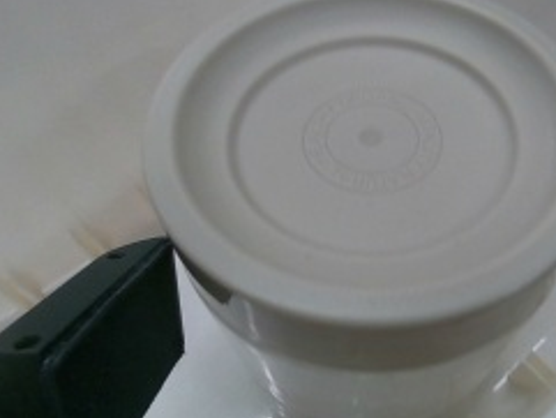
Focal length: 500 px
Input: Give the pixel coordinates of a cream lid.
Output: [374, 183]
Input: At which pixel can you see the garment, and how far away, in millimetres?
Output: no garment visible
